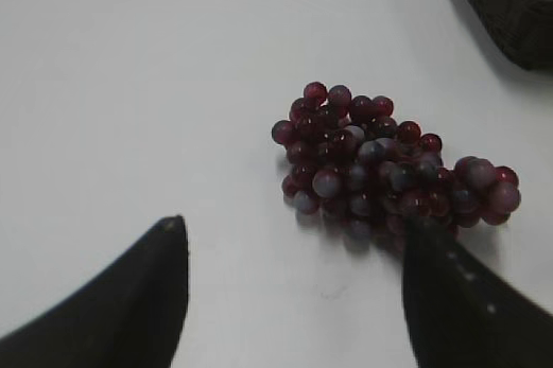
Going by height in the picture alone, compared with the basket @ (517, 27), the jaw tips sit lower.
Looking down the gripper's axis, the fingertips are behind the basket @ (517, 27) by 13 inches.
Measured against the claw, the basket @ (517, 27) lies right.
